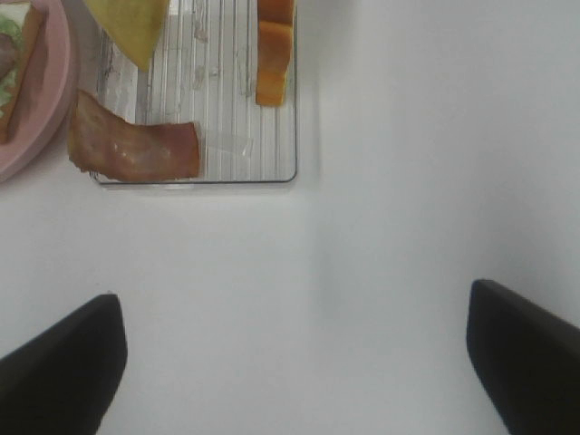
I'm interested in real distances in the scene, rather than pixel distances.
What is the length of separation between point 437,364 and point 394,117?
181 millimetres

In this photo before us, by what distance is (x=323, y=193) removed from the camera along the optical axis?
1.105ft

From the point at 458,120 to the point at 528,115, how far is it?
0.05 m

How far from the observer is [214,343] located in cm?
31.8

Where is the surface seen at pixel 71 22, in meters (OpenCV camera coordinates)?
(-0.162, -0.133, 0.340)

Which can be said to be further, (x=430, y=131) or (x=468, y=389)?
(x=430, y=131)

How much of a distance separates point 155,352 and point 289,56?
21.9cm

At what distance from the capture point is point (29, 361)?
85mm

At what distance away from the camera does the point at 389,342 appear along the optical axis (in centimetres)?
31.6

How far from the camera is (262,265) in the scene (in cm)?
32.8

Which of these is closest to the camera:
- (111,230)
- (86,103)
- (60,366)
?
(60,366)

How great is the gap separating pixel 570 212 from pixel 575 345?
0.948 ft

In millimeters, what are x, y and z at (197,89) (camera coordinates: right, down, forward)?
(-72, -87, 355)

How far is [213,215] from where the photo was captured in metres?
0.34

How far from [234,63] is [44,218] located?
18.4 cm

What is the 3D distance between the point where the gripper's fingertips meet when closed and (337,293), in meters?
0.21

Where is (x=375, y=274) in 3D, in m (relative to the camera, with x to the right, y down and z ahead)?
(0.061, 0.052, 0.325)

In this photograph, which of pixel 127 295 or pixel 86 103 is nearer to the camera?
pixel 86 103

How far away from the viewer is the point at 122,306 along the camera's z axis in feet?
1.06

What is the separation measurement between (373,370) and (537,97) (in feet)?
0.78

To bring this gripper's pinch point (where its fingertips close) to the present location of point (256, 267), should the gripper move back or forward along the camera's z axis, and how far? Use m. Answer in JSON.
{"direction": "forward", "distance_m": 0.207}

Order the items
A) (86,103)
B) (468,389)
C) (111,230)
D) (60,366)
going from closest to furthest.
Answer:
(60,366)
(86,103)
(468,389)
(111,230)

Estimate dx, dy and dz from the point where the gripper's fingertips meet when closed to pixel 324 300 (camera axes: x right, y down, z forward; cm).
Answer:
(2.5, 3.9, 20.2)

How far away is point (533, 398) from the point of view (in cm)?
9.4

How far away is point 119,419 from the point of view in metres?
0.31

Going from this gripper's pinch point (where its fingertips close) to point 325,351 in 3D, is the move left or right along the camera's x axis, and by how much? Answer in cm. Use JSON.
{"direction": "right", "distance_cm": 2.5}
